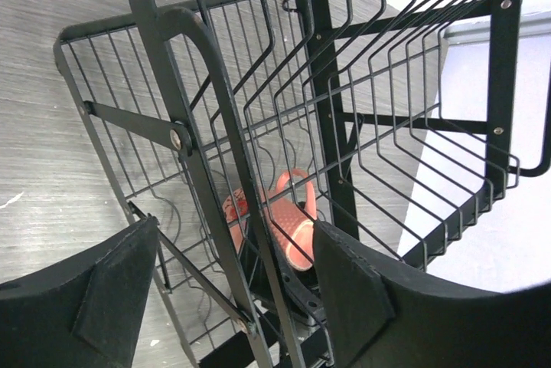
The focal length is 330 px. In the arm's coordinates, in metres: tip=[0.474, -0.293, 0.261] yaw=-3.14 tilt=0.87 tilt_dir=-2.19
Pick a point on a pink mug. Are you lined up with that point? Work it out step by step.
Pink mug: at (295, 222)
Where the gripper would land if it went straight down: (110, 167)
Offset right in the image ~ 0.140 m
Offset up in the image ~ -0.051 m
Image right, in the arm's axes = (cos(yaw), sin(yaw)) = (cos(-3.14), sin(-3.14)) = (-1.000, -0.002)
Image up, in the arm's axes = (-sin(yaw), cos(yaw)) = (0.002, -1.000)
Move = offset right * image right + offset up * image up = 0.140 * (-1.000, -0.002) + (-0.051) * (0.002, -1.000) = (-0.140, 0.051) m
Goal = tip + move = (0.474, -0.293) + (-0.140, 0.051) = (0.334, -0.242) m
Distance to move = sqrt((-0.140)**2 + 0.051**2) = 0.149 m
Lined up (within 0.02 m)? 0.149 >= 0.02, so no
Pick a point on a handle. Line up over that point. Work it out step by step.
Handle: at (310, 201)
Where the gripper would land if it went straight down: (110, 167)
Offset right in the image ~ 0.191 m
Offset up in the image ~ -0.043 m
Image right, in the arm's axes = (cos(yaw), sin(yaw)) = (cos(-3.14), sin(-3.14)) = (-1.000, -0.002)
Image up, in the arm's axes = (-sin(yaw), cos(yaw)) = (0.002, -1.000)
Move = offset right * image right + offset up * image up = 0.191 * (-1.000, -0.002) + (-0.043) * (0.002, -1.000) = (-0.191, 0.043) m
Goal = tip + move = (0.474, -0.293) + (-0.191, 0.043) = (0.283, -0.250) m
Distance to move = sqrt((-0.191)**2 + 0.043**2) = 0.196 m
Lined up before moving (within 0.02 m)? 0.196 >= 0.02, so no
